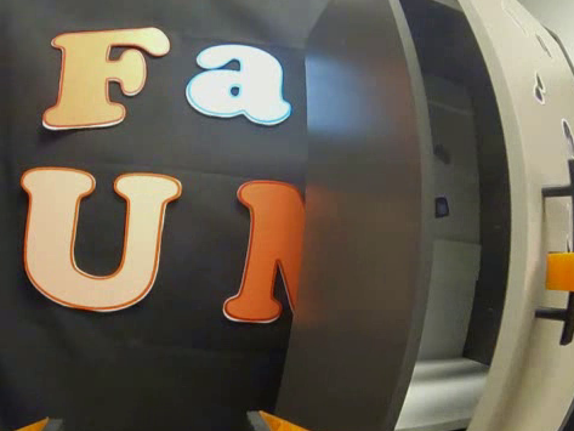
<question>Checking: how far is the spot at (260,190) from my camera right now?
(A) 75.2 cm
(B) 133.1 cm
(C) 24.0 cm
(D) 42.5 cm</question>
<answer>(A) 75.2 cm</answer>
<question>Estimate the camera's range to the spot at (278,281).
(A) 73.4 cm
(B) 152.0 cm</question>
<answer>(A) 73.4 cm</answer>
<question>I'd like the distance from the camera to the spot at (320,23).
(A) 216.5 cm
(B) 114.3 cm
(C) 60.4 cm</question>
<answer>(C) 60.4 cm</answer>
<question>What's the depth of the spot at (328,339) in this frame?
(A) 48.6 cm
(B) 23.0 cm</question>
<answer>(A) 48.6 cm</answer>
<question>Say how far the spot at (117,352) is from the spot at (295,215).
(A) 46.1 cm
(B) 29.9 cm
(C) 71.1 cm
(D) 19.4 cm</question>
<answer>(A) 46.1 cm</answer>
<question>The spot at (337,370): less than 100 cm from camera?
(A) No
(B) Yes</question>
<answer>(B) Yes</answer>
